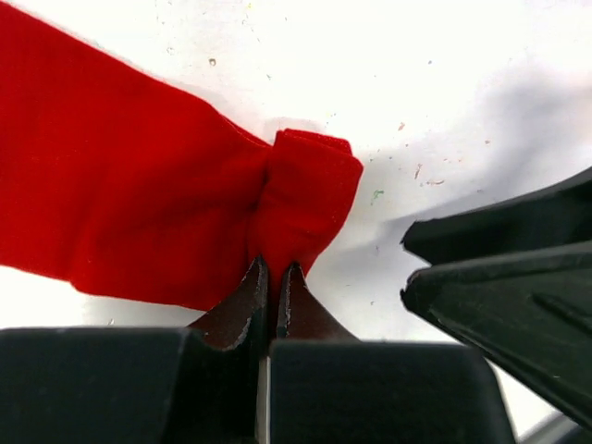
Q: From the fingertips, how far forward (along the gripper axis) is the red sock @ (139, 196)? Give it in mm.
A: 9 mm
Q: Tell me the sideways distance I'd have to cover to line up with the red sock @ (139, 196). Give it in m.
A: 0.051 m left
